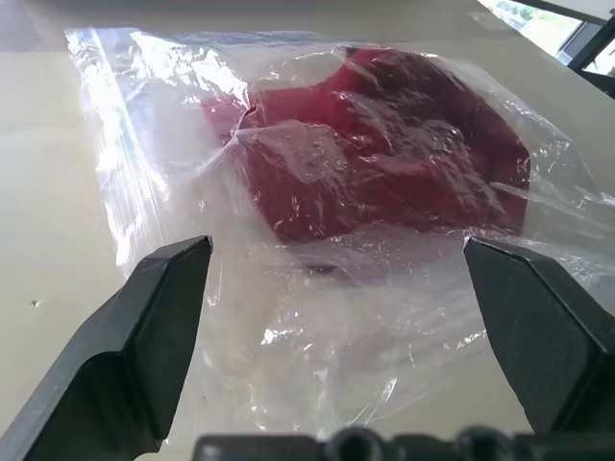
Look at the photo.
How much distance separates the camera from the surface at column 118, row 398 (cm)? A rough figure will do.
6cm
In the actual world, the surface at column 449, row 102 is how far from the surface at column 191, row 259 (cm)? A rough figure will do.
22cm
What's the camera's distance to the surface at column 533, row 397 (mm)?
73mm
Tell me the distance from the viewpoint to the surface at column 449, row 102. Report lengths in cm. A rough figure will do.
25cm
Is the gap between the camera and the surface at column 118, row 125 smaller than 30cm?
Yes
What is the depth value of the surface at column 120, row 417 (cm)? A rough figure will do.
6cm
